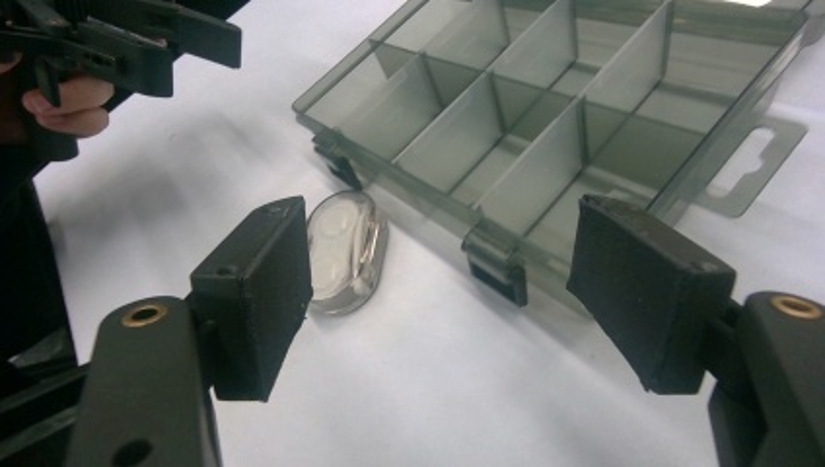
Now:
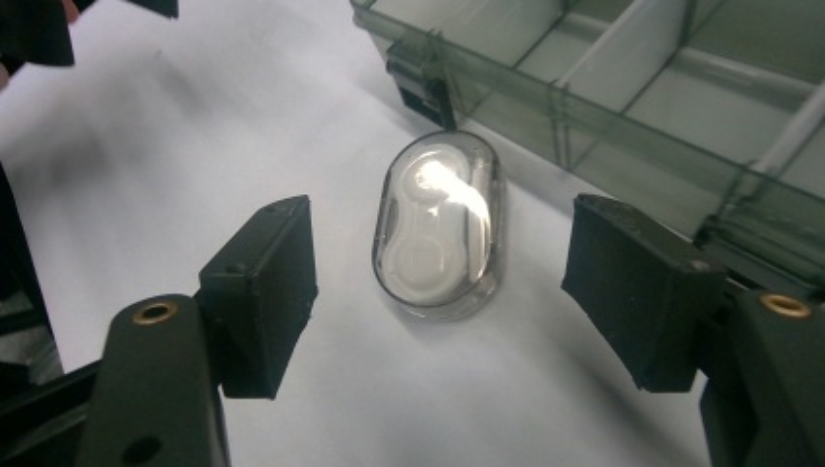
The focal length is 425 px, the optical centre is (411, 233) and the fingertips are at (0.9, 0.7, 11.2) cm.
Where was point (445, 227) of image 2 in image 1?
[339, 251]
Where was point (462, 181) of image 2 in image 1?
[352, 223]
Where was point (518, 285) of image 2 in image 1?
[386, 291]
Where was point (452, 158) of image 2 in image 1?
[349, 209]
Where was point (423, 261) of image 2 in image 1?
[322, 274]
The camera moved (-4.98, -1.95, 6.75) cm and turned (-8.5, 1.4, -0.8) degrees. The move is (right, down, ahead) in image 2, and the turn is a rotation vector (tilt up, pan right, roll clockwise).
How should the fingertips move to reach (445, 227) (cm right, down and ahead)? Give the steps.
Match in image 1: (339, 251)
Lens distortion: small
Corrected for the turn = (339, 251) rotated by (8.5, -1.4, 0.8) degrees = (328, 187)
Disparity in x = 328 − 445 = -117 px
Pixels from centre = 328 − 411 = -83 px
Depth = (focal length × move right − pixels from centre × move ahead) ÷ disparity = (425 × (-4.98) − (-83) × 6.75) ÷ (-117) = (-2116.5 − (-560.25)) ÷ (-117) = -1556.25 ÷ (-117) = 13.3 cm
Right of the camera = (x − centre x) × depth ÷ focal length = (445 − 411) × 13.3 ÷ 425 = 1.1 cm
Down from the camera = (y − centre y) × depth ÷ focal length = (227 − 233) × 13.3 ÷ 425 = -0.2 cm
From the fingertips = (right, down, depth) − fingertips = (1.1, -0.2, 13.3) − (0.9, 0.7, 11.2) = (0.2, -0.9, 2.1) cm
Between the fingers? no
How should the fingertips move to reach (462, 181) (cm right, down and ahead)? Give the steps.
Match in image 1: (352, 223)
Lens distortion: small
Corrected for the turn = (352, 223) rotated by (8.5, -1.4, 0.8) degrees = (341, 158)
Disparity in x = 341 − 462 = -121 px
Pixels from centre = 341 − 411 = -70 px
Depth = (focal length × move right − pixels from centre × move ahead) ÷ disparity = (425 × (-4.98) − (-70) × 6.75) ÷ (-121) = (-2116.5 − (-472.5)) ÷ (-121) = -1644 ÷ (-121) = 13.6 cm
Right of the camera = (x − centre x) × depth ÷ focal length = (462 − 411) × 13.6 ÷ 425 = 1.6 cm
Down from the camera = (y − centre y) × depth ÷ focal length = (181 − 233) × 13.6 ÷ 425 = -1.7 cm
From the fingertips = (right, down, depth) − fingertips = (1.6, -1.7, 13.6) − (0.9, 0.7, 11.2) = (0.7, -2.4, 2.4) cm
Between the fingers? no
